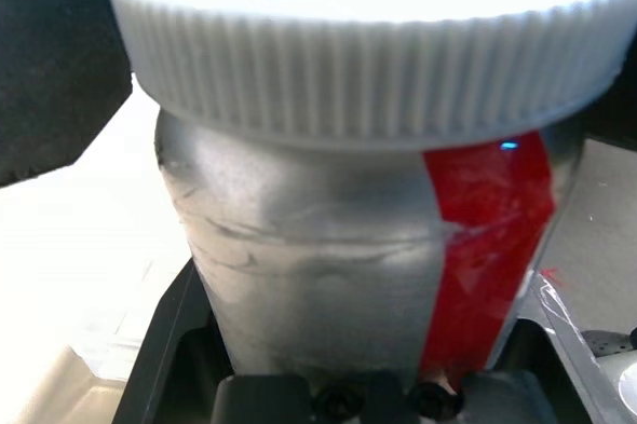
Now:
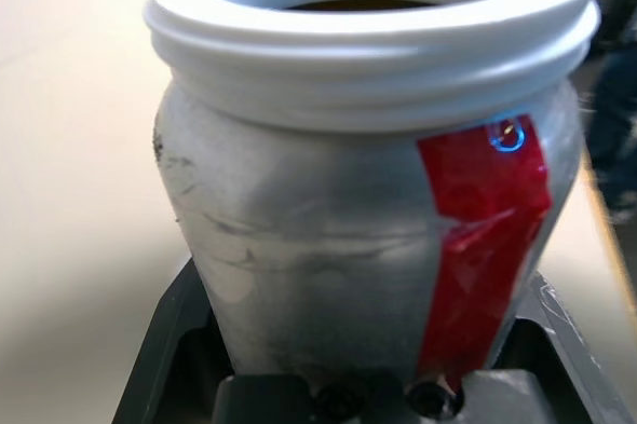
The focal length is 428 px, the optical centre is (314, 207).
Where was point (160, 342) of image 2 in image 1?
on the gripper
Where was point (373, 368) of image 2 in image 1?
on the gripper
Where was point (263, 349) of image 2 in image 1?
on the gripper
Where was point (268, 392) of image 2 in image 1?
on the gripper
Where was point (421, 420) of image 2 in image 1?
on the gripper
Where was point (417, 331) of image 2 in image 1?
on the gripper
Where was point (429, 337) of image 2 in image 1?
on the gripper
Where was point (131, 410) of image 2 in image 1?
on the gripper
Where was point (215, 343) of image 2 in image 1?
on the gripper
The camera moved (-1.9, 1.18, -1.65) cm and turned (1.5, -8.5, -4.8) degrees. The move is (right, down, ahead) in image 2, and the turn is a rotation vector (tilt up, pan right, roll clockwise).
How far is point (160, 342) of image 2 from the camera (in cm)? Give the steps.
Same point in image 1: it moves with the camera, so can't triangulate
Depth: about 7.9 cm
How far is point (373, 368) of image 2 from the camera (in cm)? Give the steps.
Same point in image 1: it moves with the camera, so can't triangulate
Depth: about 6.9 cm
